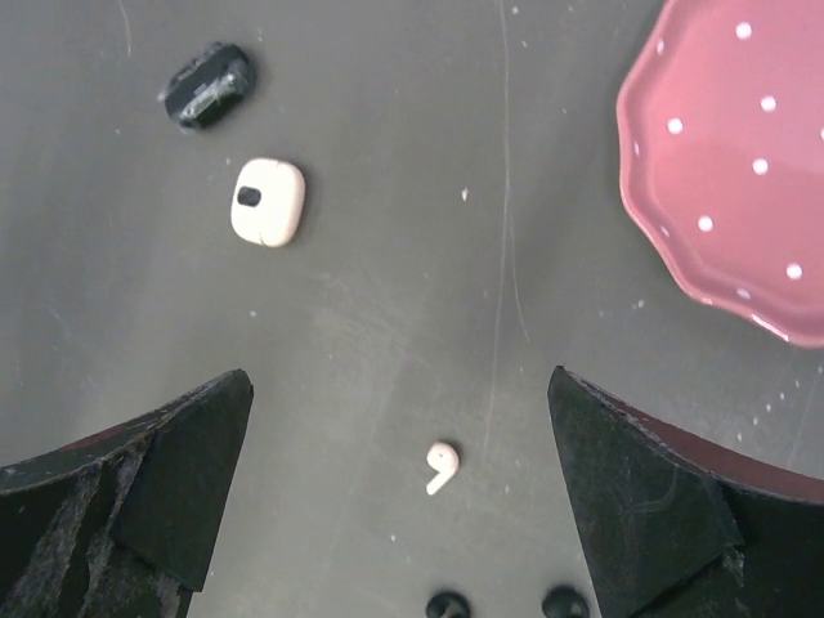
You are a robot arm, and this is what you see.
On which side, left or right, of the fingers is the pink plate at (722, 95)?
Right.
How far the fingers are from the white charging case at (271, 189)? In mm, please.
~203 millimetres.
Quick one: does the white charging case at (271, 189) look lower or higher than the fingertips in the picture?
Higher.
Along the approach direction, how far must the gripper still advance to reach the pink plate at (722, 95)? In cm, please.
~15.7 centimetres.
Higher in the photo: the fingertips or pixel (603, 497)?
The fingertips.
